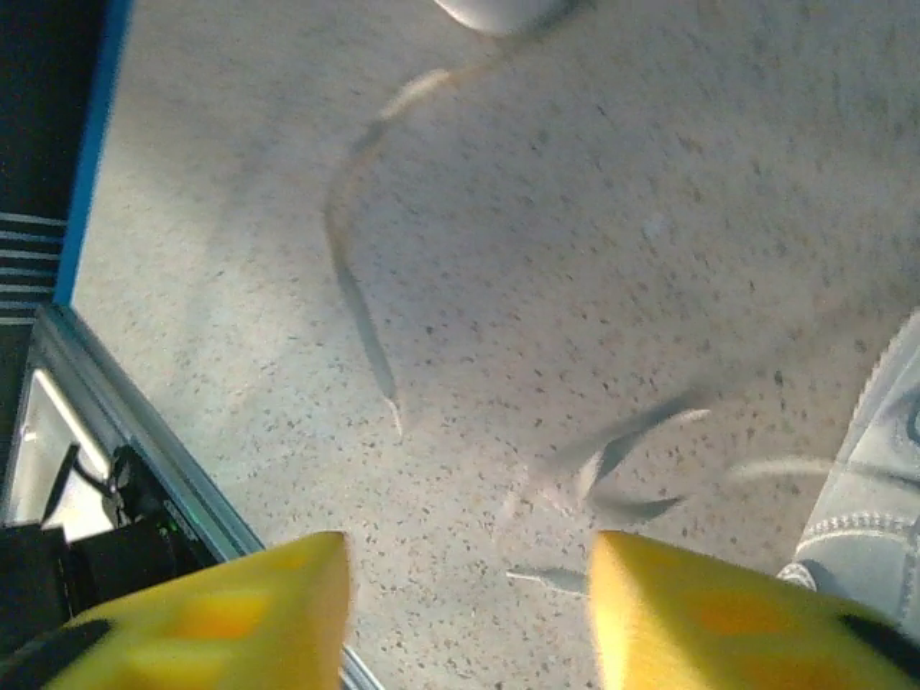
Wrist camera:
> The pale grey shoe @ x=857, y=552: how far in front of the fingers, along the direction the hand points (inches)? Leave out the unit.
1.1
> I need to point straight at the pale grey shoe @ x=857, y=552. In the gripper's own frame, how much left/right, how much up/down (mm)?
right: 91, then down: 28
